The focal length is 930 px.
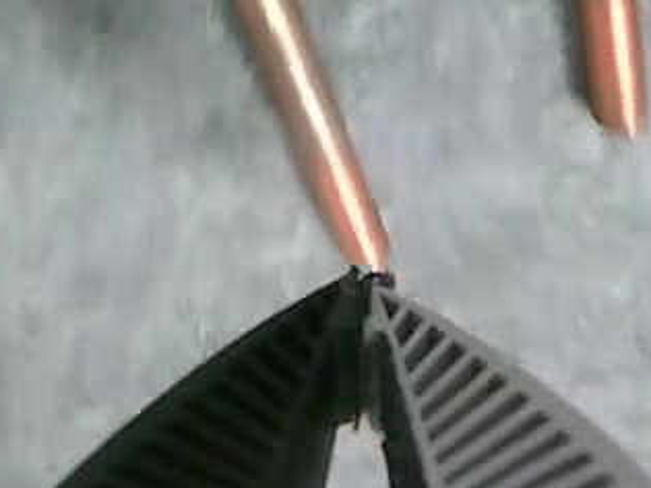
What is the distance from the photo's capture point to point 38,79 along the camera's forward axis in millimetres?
163

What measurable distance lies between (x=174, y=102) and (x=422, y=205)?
0.048 metres

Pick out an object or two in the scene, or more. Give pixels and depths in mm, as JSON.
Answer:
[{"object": "bolt", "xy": [294, 71], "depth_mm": 151}]

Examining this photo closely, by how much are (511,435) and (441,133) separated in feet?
0.240

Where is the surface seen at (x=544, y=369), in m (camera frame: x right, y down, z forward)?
(0.045, 0.026, 0.191)

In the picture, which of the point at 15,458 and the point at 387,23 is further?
the point at 15,458

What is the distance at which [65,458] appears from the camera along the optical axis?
215 mm

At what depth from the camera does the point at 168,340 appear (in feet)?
0.635

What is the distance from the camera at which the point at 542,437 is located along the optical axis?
9.9 cm

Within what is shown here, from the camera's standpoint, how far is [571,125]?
158 millimetres

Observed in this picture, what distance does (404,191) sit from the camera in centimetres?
16.9

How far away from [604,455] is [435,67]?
79mm

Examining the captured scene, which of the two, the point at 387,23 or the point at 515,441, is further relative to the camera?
the point at 387,23

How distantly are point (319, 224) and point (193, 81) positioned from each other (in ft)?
0.116

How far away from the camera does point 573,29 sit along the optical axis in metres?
0.148

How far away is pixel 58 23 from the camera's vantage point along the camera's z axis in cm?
15.6

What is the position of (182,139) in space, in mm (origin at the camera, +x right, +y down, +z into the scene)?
(-25, -19, 167)

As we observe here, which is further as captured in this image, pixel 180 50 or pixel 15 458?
pixel 15 458
